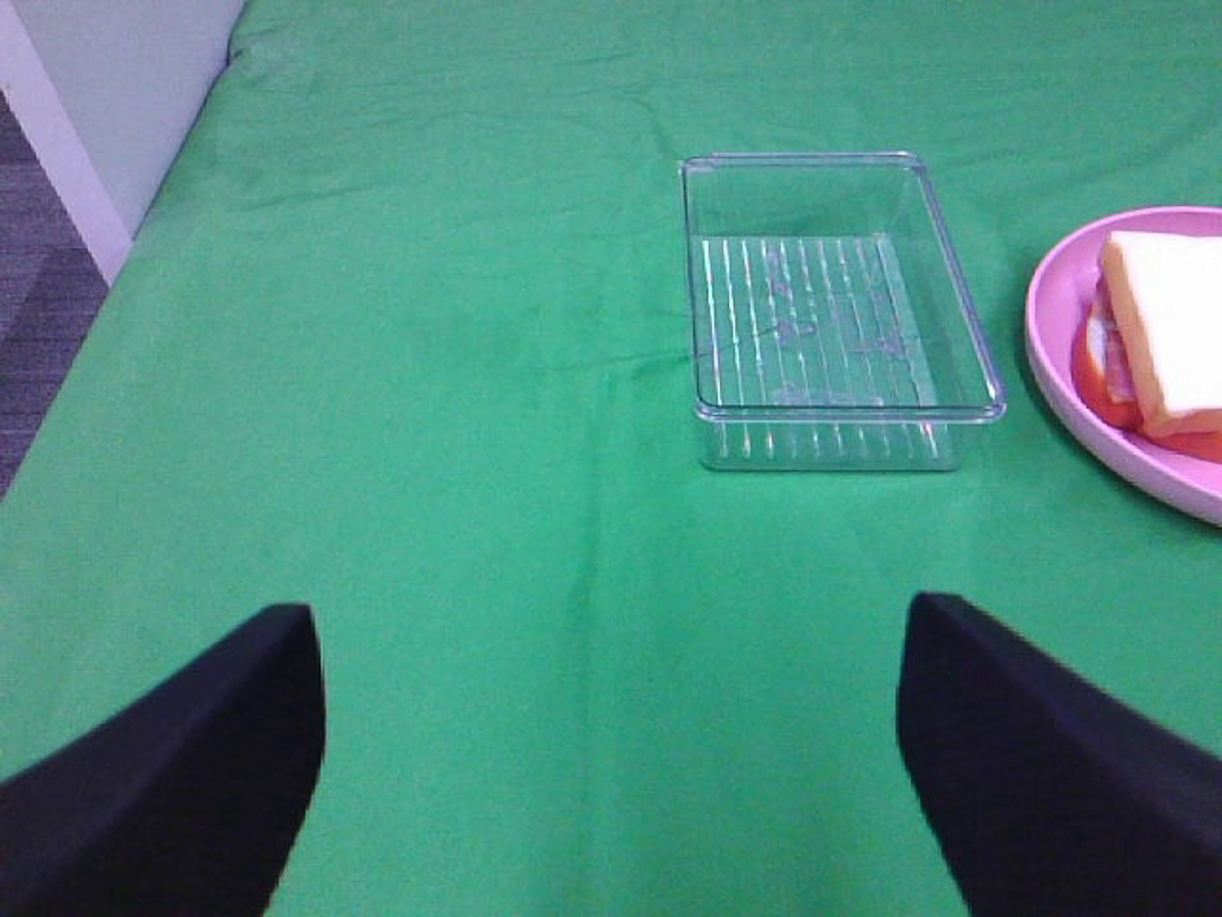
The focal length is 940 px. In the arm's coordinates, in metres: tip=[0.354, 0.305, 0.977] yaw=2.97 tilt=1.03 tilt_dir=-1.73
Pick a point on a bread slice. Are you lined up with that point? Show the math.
Bread slice: pixel (1165, 277)
Spot straight below the gripper: below the picture
Error right in the picture ≈ 0.268 m
Error up in the picture ≈ 0.284 m
Picture right, in the arm's axes = (cos(yaw), sin(yaw)) = (cos(2.97), sin(2.97)) = (-0.985, 0.171)
Picture up, in the arm's axes = (-sin(yaw), cos(yaw)) = (-0.171, -0.985)
Move = error right · picture right + error up · picture up = 0.268 · (-0.985, 0.171) + 0.284 · (-0.171, -0.985) = (-0.313, -0.234) m
Target = tip + move = (0.354, 0.305) + (-0.313, -0.234) = (0.041, 0.071) m
Distance to move = √((-0.313)² + (-0.234)²) = 0.391 m
Lined up (within 0.02 m)? 0.391 ≥ 0.02, so no
